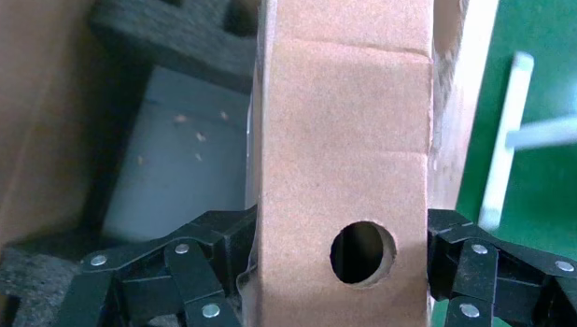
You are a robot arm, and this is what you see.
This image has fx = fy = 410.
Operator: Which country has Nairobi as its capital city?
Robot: Nairobi is the capital city of Kenya.
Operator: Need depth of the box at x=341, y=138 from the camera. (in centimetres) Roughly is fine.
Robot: I'd estimate 12 cm.
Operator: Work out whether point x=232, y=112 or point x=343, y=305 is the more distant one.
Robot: Point x=232, y=112 is the farther one.
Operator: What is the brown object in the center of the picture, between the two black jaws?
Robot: A cardboard box
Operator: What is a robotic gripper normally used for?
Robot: It is used to grasp, hold and move objects.
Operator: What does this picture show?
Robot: A black robotic gripper holds a brown cardboard box with a round hole in it, above a foam-lined container on the left and a green surface with white sticks on the right.
